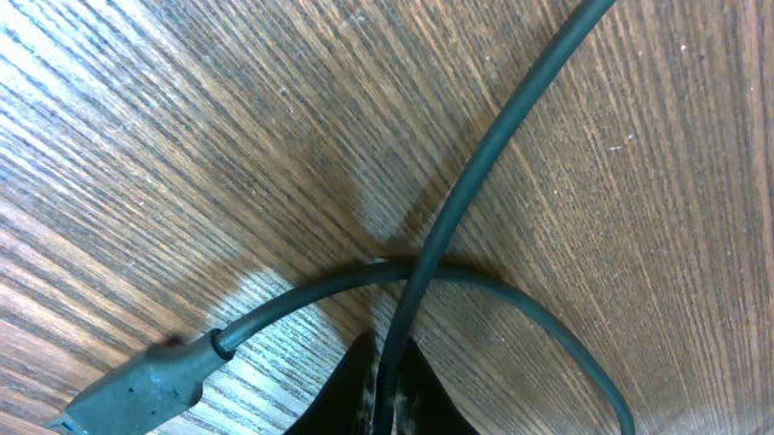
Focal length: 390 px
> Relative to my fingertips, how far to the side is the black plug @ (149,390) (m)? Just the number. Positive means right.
-0.048
